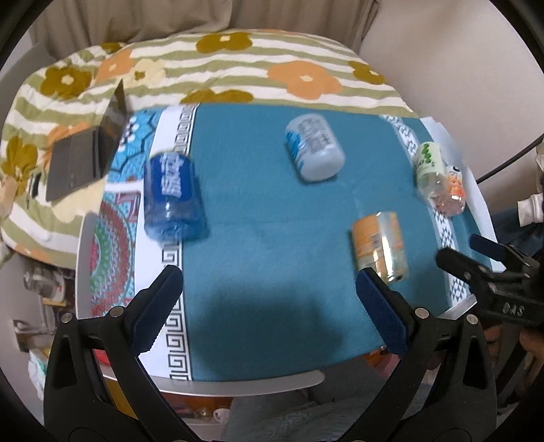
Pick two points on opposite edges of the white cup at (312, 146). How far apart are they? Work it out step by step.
True size ≈ 9.3 cm
Edge pixels: (297, 116), (328, 178)
Size in the image = √((328 - 297)² + (178 - 116)²) = 69 px
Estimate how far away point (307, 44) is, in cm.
83.2
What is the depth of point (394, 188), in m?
0.306
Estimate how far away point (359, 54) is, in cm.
108.1
